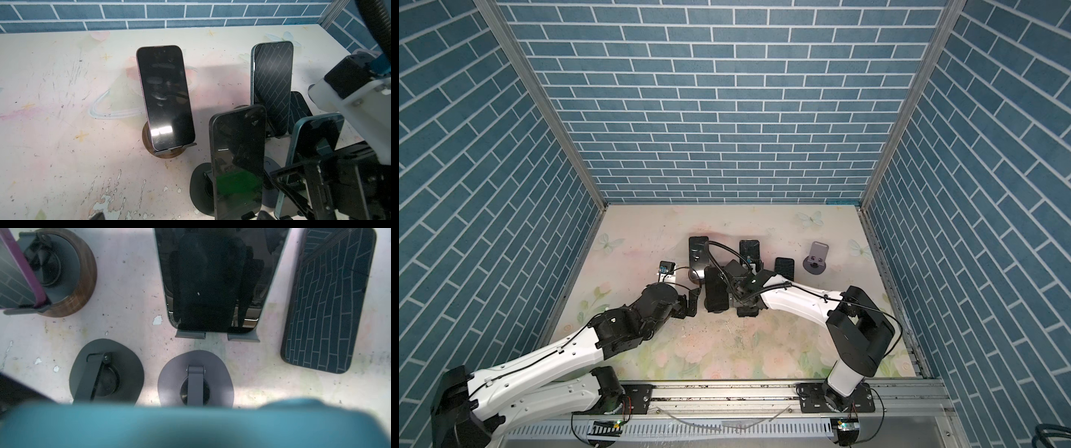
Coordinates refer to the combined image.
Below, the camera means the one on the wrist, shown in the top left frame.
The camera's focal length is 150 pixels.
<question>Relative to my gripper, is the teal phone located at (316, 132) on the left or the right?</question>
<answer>My answer: right.</answer>
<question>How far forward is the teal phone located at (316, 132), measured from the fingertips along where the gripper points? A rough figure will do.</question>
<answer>10 centimeters.</answer>
